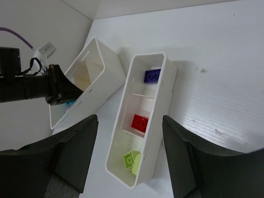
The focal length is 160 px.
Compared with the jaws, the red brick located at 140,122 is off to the right.
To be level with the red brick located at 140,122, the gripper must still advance 4.3in.
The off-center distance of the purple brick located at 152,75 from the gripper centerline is 1.7in to the right.
